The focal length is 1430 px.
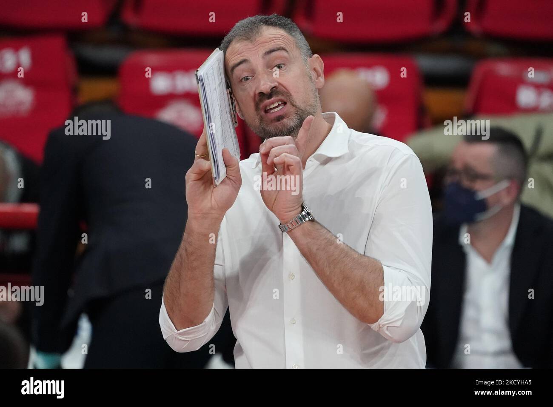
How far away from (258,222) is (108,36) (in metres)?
3.49

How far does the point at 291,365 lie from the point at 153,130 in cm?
109

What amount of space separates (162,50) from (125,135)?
2416 millimetres

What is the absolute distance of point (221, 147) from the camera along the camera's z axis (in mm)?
2389

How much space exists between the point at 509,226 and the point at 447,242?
0.86 feet

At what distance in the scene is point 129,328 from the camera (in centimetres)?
310

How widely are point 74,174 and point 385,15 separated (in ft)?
9.49

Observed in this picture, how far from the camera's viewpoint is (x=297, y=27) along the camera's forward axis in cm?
278

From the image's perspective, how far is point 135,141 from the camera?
3.39 m

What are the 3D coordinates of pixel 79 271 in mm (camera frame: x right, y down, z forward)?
(-444, 153, 3221)

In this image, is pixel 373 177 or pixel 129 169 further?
pixel 129 169

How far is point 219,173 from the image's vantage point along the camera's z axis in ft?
7.69

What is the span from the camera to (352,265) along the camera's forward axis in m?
2.30

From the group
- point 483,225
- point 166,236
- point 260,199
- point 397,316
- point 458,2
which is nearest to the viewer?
point 397,316

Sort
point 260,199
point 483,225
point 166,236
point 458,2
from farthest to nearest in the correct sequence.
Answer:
1. point 458,2
2. point 483,225
3. point 166,236
4. point 260,199

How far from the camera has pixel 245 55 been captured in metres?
2.63

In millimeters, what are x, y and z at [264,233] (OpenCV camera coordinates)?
(-23, 55, 2660)

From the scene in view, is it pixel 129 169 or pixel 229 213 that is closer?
pixel 229 213

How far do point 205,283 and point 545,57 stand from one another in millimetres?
3838

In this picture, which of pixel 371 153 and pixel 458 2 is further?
pixel 458 2

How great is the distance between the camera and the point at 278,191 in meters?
2.35

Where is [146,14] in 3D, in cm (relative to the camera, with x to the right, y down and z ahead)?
(-53, -77, 586)

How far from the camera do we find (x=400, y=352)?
2.54m
